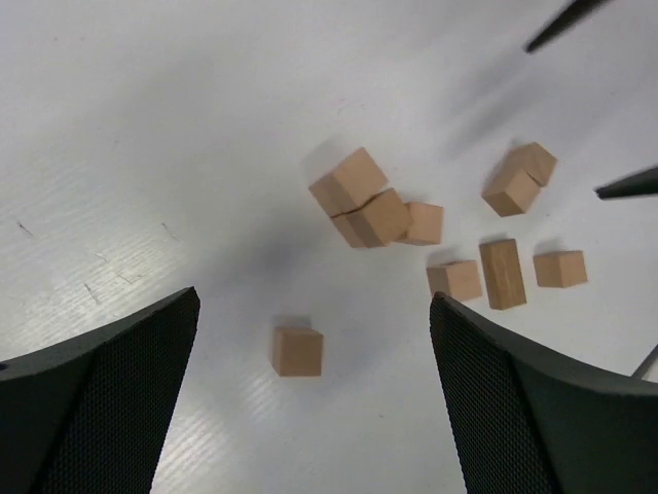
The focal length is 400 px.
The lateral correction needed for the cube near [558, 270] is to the right.
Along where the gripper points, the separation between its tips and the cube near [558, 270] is 5.3 in.
